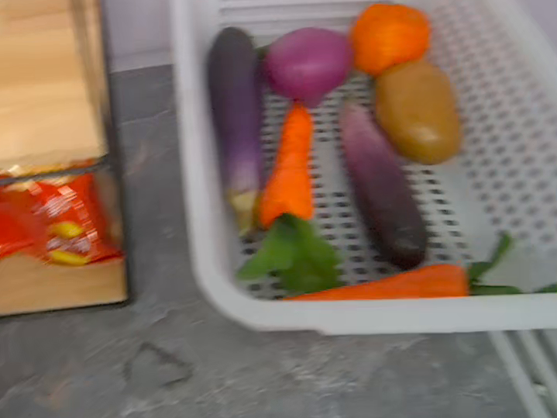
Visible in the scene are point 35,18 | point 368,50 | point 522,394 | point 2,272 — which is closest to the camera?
point 35,18

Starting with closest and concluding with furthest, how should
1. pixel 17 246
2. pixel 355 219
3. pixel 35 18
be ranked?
pixel 35 18 → pixel 17 246 → pixel 355 219

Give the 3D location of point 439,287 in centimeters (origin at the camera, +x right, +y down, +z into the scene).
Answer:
(9.8, 4.8, 39.5)

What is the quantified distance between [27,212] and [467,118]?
36.4cm

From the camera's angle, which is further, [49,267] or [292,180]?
[292,180]

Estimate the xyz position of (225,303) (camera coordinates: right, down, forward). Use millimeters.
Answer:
(-30, 48, 287)

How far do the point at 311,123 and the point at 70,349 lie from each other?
0.269 metres

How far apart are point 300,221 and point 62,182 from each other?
17.7 cm

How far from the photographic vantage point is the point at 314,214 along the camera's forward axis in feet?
1.485

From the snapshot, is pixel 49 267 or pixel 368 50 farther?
pixel 368 50

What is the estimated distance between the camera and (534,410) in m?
0.410

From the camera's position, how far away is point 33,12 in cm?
30.3

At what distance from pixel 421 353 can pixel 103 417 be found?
0.739 feet

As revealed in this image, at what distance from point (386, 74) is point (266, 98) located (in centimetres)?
10.3

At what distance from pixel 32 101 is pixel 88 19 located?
0.072 metres

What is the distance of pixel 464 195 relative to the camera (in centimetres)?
48.3

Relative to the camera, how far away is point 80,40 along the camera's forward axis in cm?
29.4

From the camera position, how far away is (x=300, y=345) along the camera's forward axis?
1.310 feet

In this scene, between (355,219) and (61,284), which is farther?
(355,219)

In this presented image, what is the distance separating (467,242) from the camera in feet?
1.526

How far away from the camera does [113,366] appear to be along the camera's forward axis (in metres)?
0.361

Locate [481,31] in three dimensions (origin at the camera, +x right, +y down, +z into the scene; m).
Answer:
(0.154, -0.136, 0.489)

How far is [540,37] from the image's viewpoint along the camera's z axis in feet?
1.476
